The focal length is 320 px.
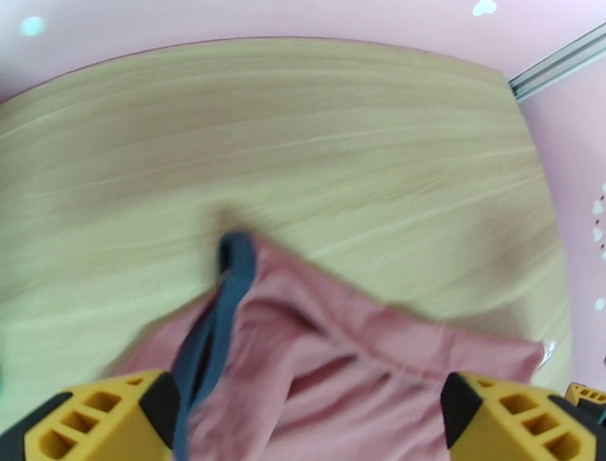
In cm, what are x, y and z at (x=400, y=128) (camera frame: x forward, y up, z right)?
(28.7, 10.6, 9.1)

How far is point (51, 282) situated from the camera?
168mm

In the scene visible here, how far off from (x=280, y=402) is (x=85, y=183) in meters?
0.217

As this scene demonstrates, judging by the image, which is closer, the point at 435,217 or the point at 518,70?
the point at 435,217

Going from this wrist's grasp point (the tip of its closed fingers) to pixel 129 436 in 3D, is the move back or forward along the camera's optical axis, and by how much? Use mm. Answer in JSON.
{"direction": "back", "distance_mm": 31}

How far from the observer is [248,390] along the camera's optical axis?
0.675 feet

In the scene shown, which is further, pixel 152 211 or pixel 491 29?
pixel 491 29

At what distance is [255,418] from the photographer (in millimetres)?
203

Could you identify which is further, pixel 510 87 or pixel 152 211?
pixel 510 87

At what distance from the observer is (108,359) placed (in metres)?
0.176

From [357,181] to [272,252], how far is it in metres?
0.094

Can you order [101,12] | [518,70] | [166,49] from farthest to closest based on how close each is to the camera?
[518,70] > [166,49] > [101,12]

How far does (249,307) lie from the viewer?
0.216 meters

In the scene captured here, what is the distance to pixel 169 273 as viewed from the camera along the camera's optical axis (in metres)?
0.201

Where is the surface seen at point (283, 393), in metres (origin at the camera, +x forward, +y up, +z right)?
(0.213, -0.114, -0.017)

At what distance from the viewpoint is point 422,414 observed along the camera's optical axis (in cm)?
24.9

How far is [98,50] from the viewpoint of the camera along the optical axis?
19.1cm

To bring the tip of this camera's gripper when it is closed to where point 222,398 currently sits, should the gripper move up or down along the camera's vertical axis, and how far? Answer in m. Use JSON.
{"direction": "down", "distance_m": 0.065}

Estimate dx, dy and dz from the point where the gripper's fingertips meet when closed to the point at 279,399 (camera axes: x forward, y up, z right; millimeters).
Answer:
(121, -70, -22)

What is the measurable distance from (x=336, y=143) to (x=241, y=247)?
0.120 meters

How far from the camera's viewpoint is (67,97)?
7.32 inches

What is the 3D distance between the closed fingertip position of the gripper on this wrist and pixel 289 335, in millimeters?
134

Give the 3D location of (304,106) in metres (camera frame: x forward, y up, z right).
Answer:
(0.255, 0.111, -0.002)

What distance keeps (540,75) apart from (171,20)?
1.847ft

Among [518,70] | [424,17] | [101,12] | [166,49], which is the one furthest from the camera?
[518,70]

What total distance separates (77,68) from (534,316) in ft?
1.938

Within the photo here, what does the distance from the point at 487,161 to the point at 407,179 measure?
0.141 metres
